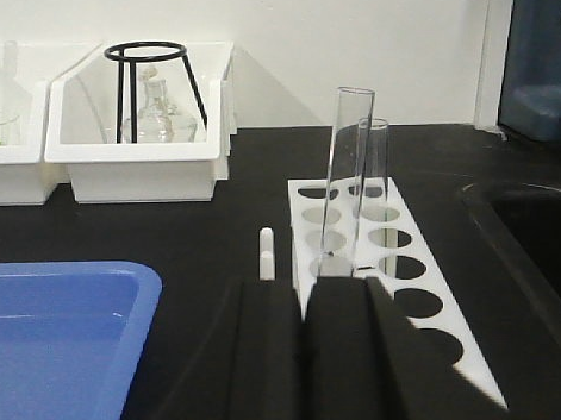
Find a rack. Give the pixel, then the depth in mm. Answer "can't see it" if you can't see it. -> (391, 259), 301 millimetres
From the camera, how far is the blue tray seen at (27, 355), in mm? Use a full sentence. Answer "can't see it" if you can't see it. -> From the viewpoint of this photo, the blue tray seen at (27, 355) is 393 millimetres away.
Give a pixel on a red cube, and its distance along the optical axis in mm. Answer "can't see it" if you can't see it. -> can't see it
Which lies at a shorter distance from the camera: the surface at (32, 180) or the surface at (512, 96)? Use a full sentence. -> Out of the surface at (32, 180) and the surface at (512, 96), closest to the camera is the surface at (32, 180).
